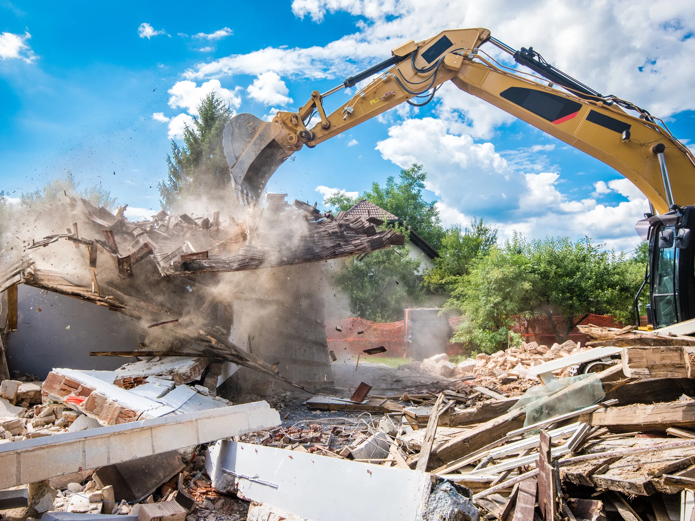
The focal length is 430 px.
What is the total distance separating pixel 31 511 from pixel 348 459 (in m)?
2.88

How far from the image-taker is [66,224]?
7407mm

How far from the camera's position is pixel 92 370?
256 inches

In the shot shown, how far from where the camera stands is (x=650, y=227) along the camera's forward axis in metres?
6.03

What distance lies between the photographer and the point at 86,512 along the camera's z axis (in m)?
3.70

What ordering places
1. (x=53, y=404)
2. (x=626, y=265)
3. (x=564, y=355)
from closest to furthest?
(x=53, y=404) → (x=564, y=355) → (x=626, y=265)

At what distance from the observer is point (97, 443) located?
3.48m

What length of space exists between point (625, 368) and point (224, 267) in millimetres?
5393

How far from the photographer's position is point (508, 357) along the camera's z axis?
11351 mm

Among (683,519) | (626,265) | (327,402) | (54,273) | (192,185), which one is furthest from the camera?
(192,185)

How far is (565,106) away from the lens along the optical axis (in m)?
6.94

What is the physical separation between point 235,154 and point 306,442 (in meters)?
5.04

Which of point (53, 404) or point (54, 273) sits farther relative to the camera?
point (54, 273)

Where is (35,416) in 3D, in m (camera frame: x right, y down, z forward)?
(-4.07, 2.03, 5.67)

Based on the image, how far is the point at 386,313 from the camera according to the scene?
2471 centimetres

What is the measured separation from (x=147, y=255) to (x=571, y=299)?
46.3 ft

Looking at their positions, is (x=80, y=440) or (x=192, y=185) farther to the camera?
(x=192, y=185)

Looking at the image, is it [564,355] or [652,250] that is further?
[564,355]

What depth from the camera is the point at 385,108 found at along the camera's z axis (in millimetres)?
8043

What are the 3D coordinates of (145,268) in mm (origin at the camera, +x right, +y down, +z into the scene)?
(-3324, 129, 7141)

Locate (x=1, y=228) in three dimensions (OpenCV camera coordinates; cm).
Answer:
(-663, -61, 834)

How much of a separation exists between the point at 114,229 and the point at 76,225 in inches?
33.3

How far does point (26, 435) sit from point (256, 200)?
4.77 meters
